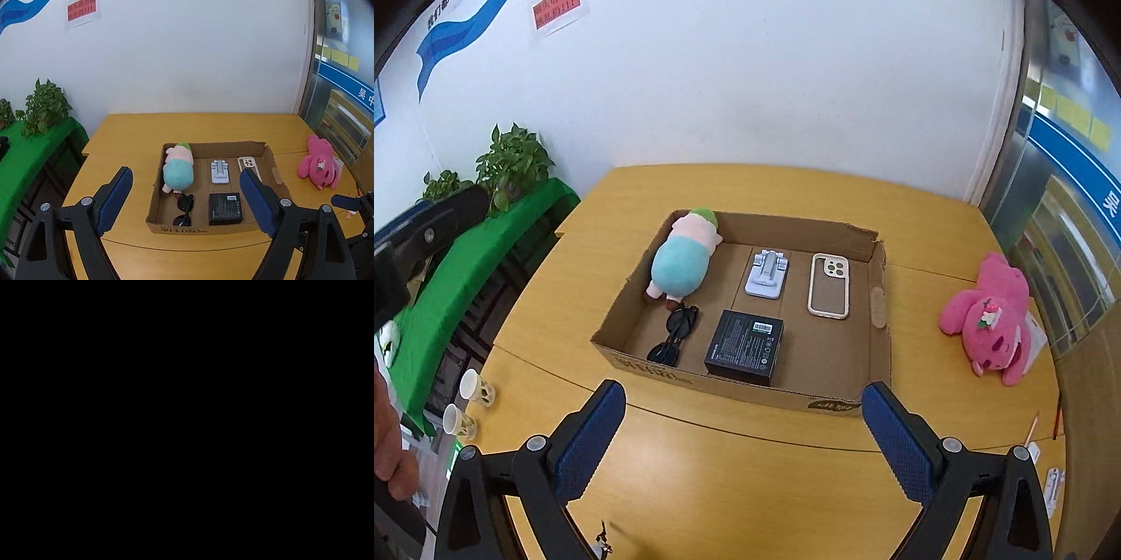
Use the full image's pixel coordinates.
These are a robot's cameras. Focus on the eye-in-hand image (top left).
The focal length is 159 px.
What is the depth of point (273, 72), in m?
0.81
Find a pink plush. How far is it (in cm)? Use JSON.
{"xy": [317, 165], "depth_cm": 45.4}
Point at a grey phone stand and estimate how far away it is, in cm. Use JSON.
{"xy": [218, 170], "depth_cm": 58.6}
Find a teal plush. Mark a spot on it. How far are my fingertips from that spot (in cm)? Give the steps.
Where the fingertips would meet: at (185, 164), depth: about 13.1 cm
Teal plush: at (178, 173), depth: about 49.0 cm
Forward = object depth - fingertip depth = 49.0 - 13.1 = 35.9 cm
Right of the fingertips: about -2.3 cm
Down from the fingertips: about 12.6 cm
Distance = sqrt(forward^2 + right^2 + down^2) = sqrt(35.9^2 + (-2.3)^2 + 12.6^2) = 38.1 cm
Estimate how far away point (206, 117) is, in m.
0.95
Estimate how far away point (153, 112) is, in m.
1.00
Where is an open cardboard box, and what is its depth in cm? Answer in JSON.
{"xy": [274, 178], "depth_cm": 47.8}
